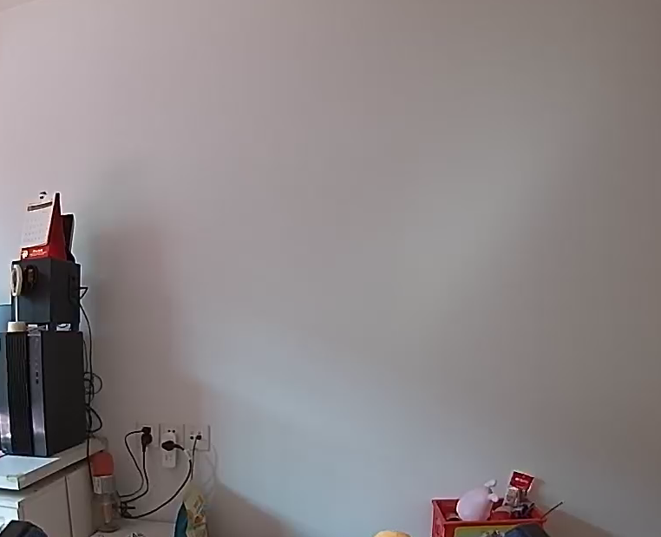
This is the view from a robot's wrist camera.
Is the surface at 144,494 less than 10ft from the camera? (Y/N)
Y
Camera-wise, the red toy box at 485,533 or the surface at 531,283, which is closer?
red toy box at 485,533
Report the depth value at the surface at 501,123. [feet] Digits only.
5.8
Along the viewing direction, how far away is the surface at 9,133 in feet? Digits only.
5.9
Please give distance of the red toy box at 485,533 from the surface at 144,494. [feet] Digits only.
3.6
